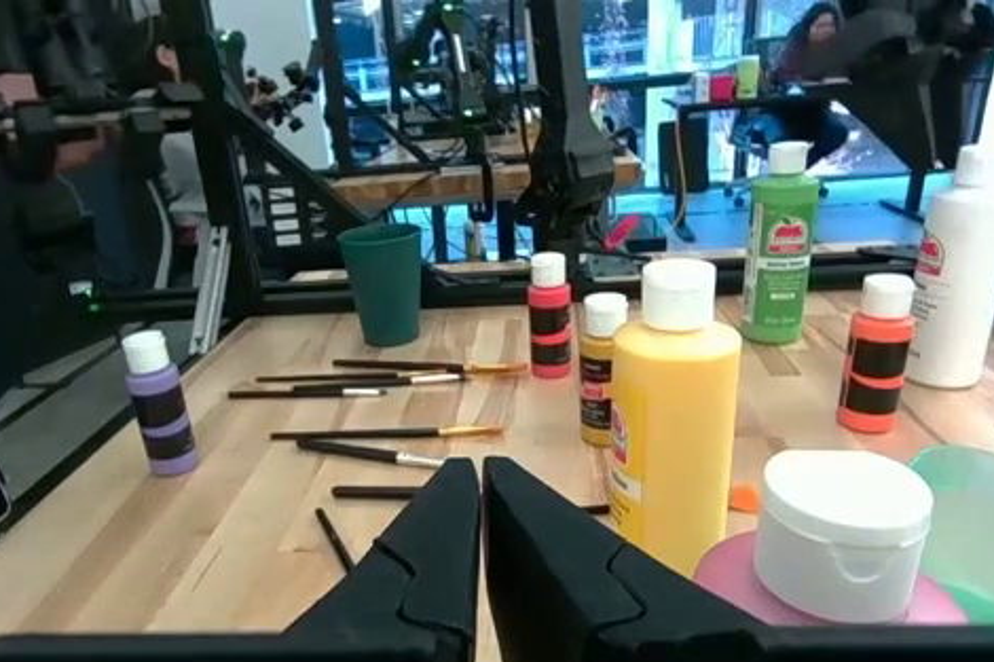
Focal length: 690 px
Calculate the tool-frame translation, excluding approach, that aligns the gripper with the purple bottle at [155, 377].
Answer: 19.2 centimeters to the left, 10.4 centimeters down
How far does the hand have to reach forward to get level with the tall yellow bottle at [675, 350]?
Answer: Approx. 15.1 centimeters
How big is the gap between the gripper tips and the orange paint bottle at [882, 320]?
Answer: Approx. 41.5 centimeters
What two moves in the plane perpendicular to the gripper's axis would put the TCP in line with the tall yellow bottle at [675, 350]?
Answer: 8.3 centimeters to the right, 2.5 centimeters down
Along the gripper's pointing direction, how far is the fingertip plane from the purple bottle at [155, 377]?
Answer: Approx. 33.2 centimeters
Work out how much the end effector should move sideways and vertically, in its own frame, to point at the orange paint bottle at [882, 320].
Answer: 26.9 centimeters to the right, 5.8 centimeters down
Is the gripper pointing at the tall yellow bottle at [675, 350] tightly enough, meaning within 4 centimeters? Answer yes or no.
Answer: No
